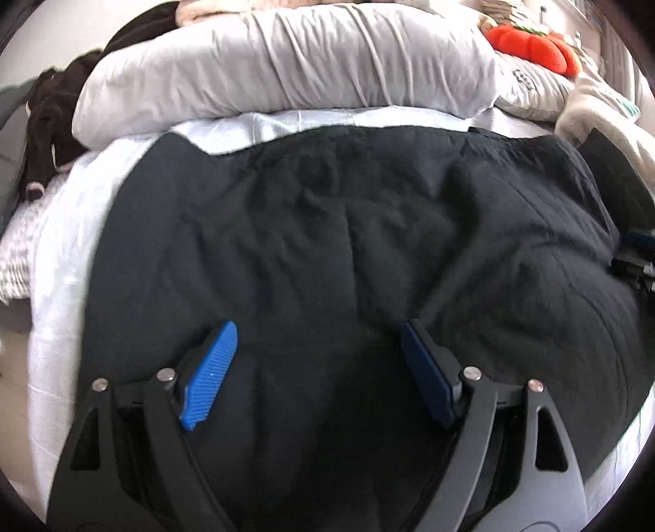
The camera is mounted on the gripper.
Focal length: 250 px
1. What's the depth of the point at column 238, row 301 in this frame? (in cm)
13.1cm
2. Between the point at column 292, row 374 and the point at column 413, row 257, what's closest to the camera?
the point at column 292, row 374
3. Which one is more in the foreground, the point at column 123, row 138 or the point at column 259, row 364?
the point at column 259, row 364
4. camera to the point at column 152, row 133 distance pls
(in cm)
34.4cm
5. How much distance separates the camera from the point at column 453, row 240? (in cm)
14.3cm
